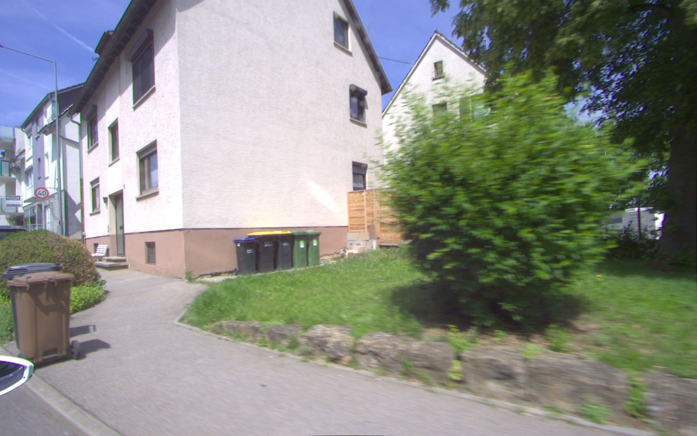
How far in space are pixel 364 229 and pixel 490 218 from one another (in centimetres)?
948

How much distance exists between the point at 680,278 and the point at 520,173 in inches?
208

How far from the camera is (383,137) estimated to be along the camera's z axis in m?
3.68

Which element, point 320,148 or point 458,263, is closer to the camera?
point 458,263

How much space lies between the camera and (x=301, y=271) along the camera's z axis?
9.20 m

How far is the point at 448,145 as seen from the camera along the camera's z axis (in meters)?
3.57

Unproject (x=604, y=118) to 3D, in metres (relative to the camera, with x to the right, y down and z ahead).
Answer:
(2.61, -1.04, 3.64)

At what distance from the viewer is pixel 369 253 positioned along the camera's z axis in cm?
1208

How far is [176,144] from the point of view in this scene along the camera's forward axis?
884cm

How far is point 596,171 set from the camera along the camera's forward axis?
3505 mm

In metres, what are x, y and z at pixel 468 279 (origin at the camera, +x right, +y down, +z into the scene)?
(1.25, 0.55, 3.72)

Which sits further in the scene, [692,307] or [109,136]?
[109,136]

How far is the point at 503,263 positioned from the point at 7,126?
3954 centimetres

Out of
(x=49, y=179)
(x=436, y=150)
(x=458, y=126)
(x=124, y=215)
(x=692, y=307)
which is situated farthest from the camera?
(x=49, y=179)

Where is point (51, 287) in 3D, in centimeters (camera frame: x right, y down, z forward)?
(-307, 63, 368)

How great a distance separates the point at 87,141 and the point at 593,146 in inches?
788

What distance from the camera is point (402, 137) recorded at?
4.47 m

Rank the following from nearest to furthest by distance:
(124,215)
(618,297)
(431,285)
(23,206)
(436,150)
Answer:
(436,150) → (618,297) → (431,285) → (124,215) → (23,206)

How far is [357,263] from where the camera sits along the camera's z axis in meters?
10.4

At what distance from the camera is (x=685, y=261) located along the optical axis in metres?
7.27

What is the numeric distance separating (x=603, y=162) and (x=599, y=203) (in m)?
0.45

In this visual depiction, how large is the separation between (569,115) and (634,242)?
38.6 ft

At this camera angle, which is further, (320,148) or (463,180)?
(320,148)
